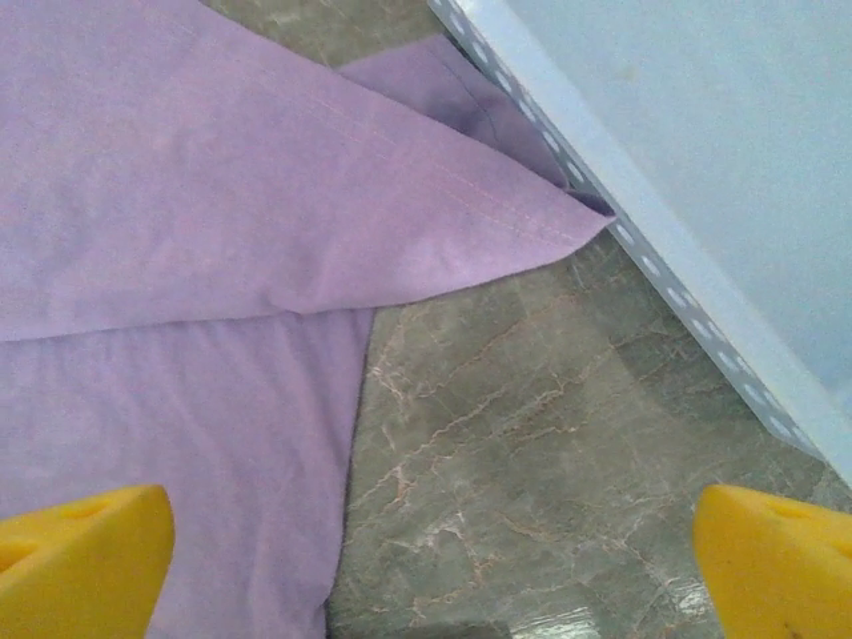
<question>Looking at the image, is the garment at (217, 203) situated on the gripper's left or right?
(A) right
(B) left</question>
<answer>B</answer>
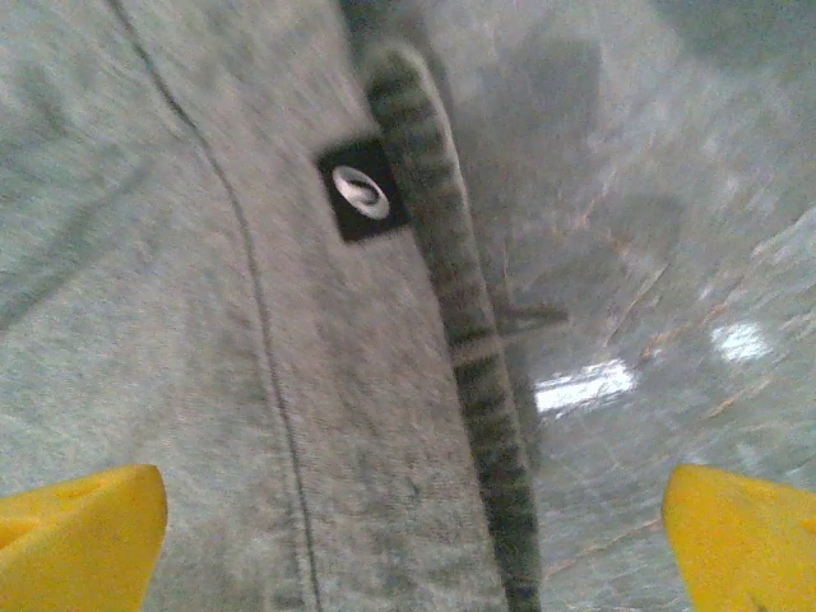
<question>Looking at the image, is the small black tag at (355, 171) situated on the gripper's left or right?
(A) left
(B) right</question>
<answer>A</answer>
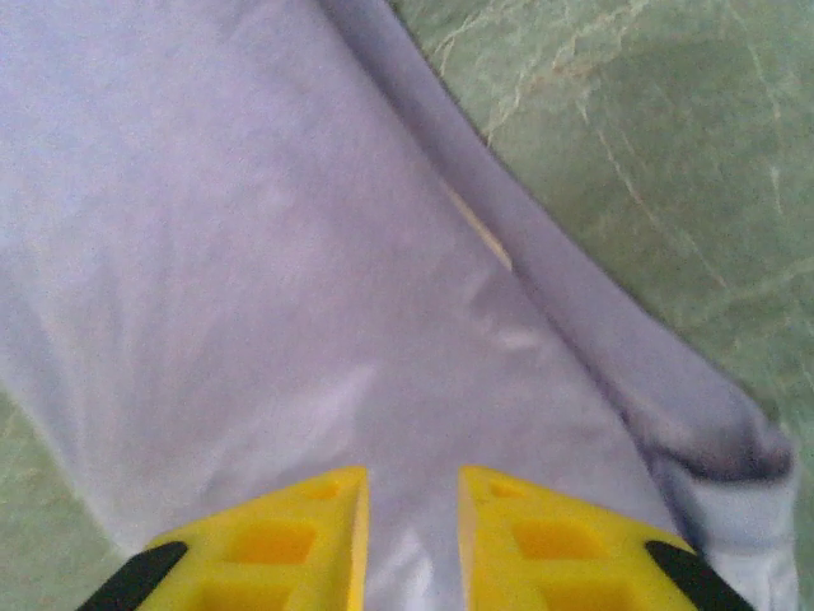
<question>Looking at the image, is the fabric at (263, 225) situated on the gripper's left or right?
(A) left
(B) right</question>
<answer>A</answer>
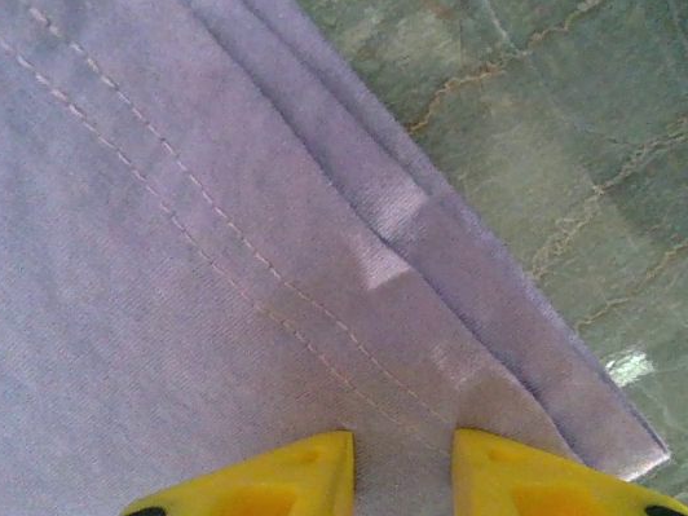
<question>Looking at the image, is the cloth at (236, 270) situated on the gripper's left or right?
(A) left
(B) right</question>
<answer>A</answer>
